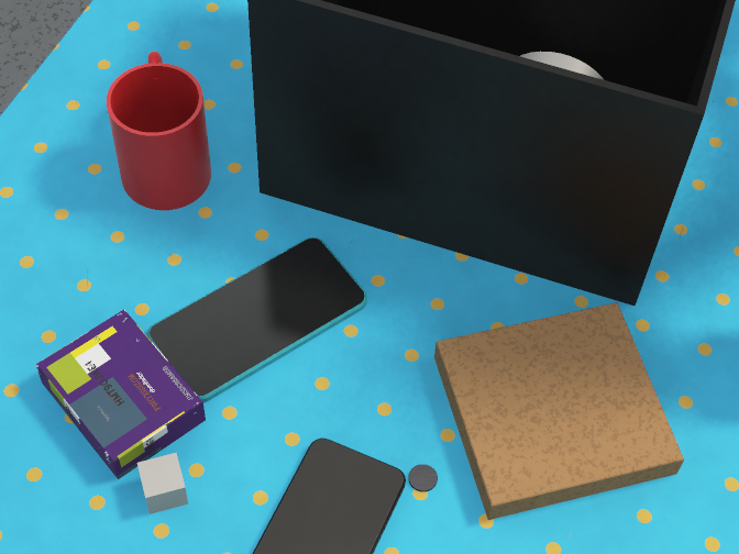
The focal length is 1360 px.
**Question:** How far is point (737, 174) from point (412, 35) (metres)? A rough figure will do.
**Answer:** Roughly 0.36 m.

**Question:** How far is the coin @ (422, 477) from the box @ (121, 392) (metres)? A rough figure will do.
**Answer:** Roughly 0.21 m.

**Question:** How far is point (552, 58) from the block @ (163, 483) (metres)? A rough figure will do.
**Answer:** Roughly 0.42 m.

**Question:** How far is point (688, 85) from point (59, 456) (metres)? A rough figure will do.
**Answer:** Roughly 0.56 m.

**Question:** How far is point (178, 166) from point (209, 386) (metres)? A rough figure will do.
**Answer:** Roughly 0.17 m.

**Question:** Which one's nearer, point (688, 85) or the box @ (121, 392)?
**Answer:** The box @ (121, 392) sits closer.

